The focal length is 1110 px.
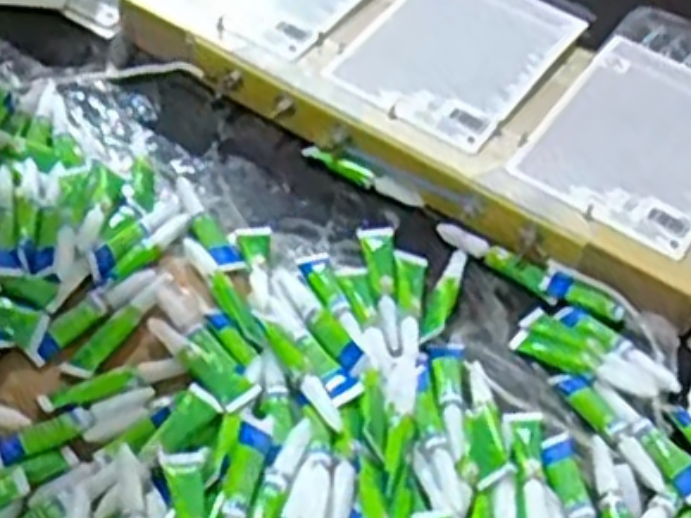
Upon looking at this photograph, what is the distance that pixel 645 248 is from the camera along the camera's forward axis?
2.121ft

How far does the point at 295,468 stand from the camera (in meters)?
0.527

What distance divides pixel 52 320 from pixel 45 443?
75 millimetres

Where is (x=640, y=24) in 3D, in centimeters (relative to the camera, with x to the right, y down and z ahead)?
(22.1, -17.6, 84.7)

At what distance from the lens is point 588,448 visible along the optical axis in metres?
0.583

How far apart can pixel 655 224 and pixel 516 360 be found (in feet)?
0.398

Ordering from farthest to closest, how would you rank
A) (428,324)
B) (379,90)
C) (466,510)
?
(379,90), (428,324), (466,510)

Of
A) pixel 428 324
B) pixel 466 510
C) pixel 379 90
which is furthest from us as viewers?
pixel 379 90

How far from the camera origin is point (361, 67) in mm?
723

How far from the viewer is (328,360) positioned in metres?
0.573

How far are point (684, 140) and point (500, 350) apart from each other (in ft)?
0.628

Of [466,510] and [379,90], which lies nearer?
[466,510]

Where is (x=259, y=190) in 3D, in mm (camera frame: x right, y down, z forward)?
(-54, -43, 697)

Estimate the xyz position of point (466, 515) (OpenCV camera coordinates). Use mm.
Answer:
(58, 124, 541)

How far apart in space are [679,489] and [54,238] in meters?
0.357

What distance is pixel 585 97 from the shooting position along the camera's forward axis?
71.4cm

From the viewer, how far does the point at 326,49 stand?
730 millimetres

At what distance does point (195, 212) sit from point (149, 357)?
10.9cm

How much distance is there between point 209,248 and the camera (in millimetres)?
643

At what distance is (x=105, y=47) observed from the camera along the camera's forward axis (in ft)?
2.487

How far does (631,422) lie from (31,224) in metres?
0.343

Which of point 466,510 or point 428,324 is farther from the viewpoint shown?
point 428,324

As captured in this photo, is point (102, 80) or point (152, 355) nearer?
point (152, 355)
